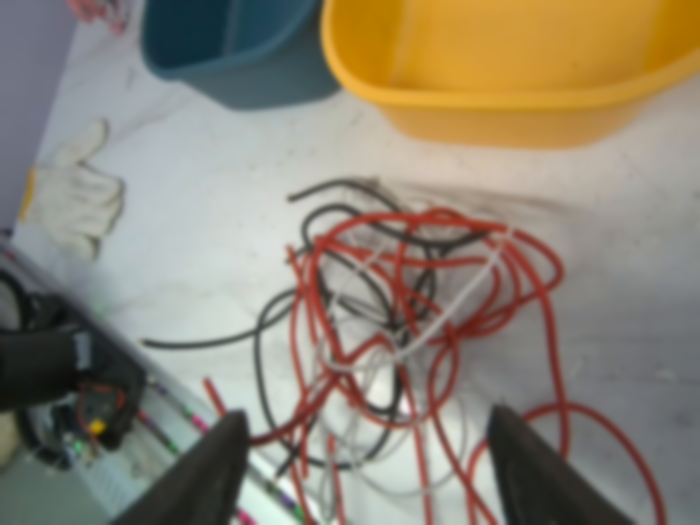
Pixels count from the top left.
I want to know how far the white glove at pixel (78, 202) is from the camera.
34 cm.
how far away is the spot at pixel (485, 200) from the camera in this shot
Close to 17 cm.
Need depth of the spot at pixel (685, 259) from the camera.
13 cm, roughly.
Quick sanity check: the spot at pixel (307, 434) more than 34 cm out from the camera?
no
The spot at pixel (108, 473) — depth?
Close to 29 cm.
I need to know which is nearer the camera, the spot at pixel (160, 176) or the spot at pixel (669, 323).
The spot at pixel (669, 323) is closer to the camera.
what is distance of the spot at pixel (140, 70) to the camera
The spot at pixel (140, 70) sits about 34 cm away.
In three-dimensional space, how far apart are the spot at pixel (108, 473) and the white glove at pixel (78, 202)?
Just about 25 cm.
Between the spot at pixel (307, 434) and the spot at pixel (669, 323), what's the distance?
About 20 cm apart.
